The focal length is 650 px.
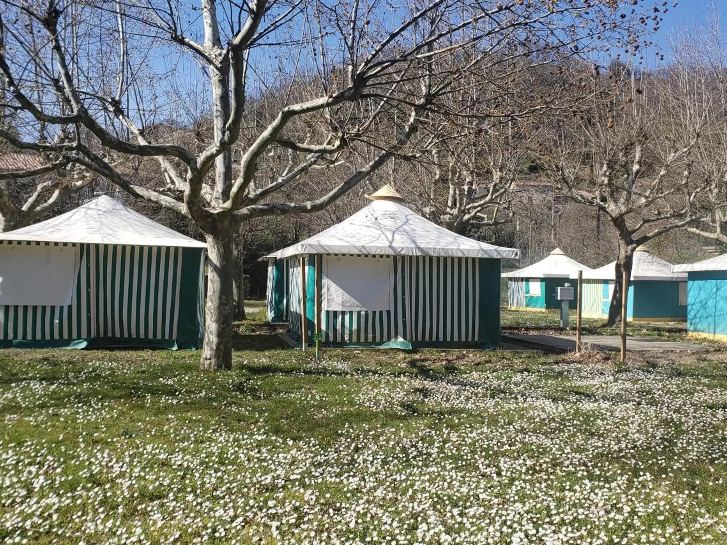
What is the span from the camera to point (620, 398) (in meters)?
8.31

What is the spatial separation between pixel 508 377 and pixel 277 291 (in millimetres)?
10519

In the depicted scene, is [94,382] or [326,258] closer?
[94,382]

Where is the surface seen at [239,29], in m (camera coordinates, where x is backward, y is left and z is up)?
(-7.04, 1.35, 2.66)

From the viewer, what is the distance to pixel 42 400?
755cm

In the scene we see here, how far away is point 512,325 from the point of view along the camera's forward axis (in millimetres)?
21065

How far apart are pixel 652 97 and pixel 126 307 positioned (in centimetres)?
1695

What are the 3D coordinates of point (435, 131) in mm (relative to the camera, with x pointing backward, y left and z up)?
(-8819, -981, 1936)

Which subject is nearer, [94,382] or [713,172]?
[94,382]

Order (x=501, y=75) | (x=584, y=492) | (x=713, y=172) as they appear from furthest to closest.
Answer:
(x=713, y=172) > (x=501, y=75) > (x=584, y=492)

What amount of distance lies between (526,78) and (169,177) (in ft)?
21.6

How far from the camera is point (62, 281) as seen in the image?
1275cm

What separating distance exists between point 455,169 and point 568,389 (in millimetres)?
9301

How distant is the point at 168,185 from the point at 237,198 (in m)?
4.77

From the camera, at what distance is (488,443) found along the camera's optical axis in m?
6.18

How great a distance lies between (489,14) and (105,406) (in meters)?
5.85

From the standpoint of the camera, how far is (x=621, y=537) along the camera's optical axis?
4.22 metres

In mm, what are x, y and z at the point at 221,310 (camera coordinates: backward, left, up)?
(-9306, 2025, -533)

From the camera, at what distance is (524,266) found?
38433 mm

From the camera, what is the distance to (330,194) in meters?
8.97

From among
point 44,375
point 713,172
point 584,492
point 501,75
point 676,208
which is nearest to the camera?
point 584,492

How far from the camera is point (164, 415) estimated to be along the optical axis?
7021mm

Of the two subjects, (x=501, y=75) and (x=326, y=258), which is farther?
(x=326, y=258)
